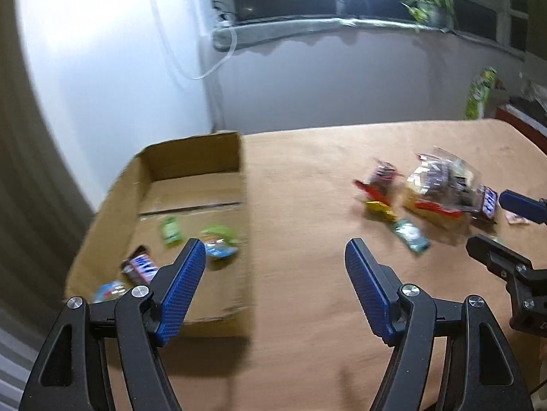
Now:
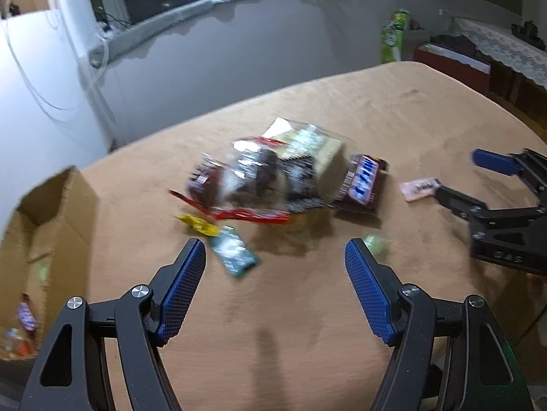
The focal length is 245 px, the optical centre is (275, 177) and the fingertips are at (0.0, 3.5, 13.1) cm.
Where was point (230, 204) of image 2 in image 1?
[423, 198]
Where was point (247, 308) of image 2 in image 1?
[425, 277]
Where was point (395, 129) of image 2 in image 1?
[497, 174]
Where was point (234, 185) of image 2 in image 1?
[427, 184]
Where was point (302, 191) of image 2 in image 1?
[465, 199]
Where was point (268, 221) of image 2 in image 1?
[448, 214]
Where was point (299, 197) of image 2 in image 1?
[462, 203]
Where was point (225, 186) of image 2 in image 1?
[416, 185]
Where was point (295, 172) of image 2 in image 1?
[458, 186]
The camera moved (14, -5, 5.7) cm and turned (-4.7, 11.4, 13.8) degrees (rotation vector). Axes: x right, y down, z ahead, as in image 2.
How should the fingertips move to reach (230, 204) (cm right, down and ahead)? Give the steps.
In image 1: (423, 198)
Lens distortion: too large to triangulate
Depth by eye ≈ 18.0 cm
Right of the camera = (x - centre x) * depth / focal length = (230 - 275) * 18.0 / 245 = -3.3 cm
Down from the camera = (y - centre y) * depth / focal length = (204 - 177) * 18.0 / 245 = 2.0 cm
Offset = (right, down, depth) - fingertips = (-3.3, 2.0, 18.0) - (0.0, 3.5, 13.1) = (-3.3, -1.5, 4.9) cm
Would the fingertips close on that exact spot? no
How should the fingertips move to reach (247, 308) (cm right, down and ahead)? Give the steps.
In image 1: (425, 277)
Lens distortion: too large to triangulate
Depth by eye ≈ 16.2 cm
Right of the camera ≈ -2.0 cm
Down from the camera ≈ 9.7 cm
Offset = (right, down, depth) - fingertips = (-2.0, 9.7, 16.2) - (0.0, 3.5, 13.1) = (-2.0, 6.2, 3.1) cm
Would the fingertips close on that exact spot? no
